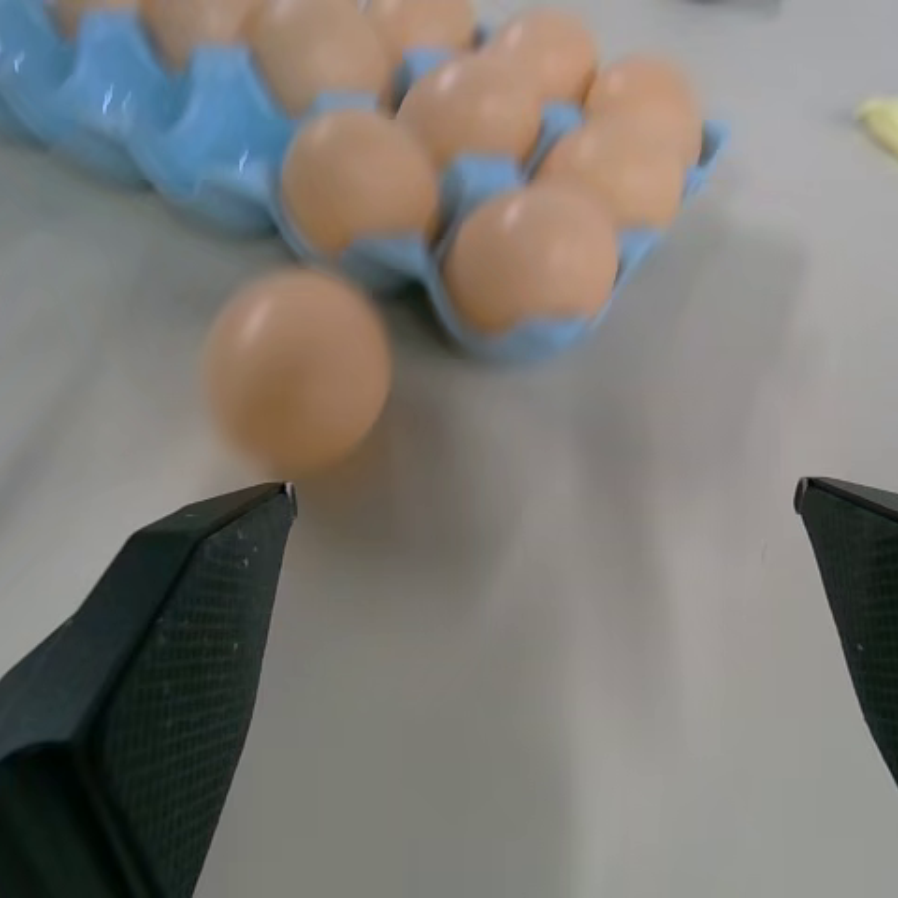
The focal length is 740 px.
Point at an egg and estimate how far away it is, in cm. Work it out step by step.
Pixel: (300, 369)
Edge pixels: (244, 453), (349, 285)
Size in the image = sqrt((349 - 244)^2 + (453 - 285)^2) = 198 px
Real size ≈ 4.3 cm
Distance from the camera = focal length * real size / size in the image = 740 * 4.3 / 198 = 16.1 cm
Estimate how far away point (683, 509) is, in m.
0.184
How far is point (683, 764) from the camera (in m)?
0.139
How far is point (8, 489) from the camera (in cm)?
16.4
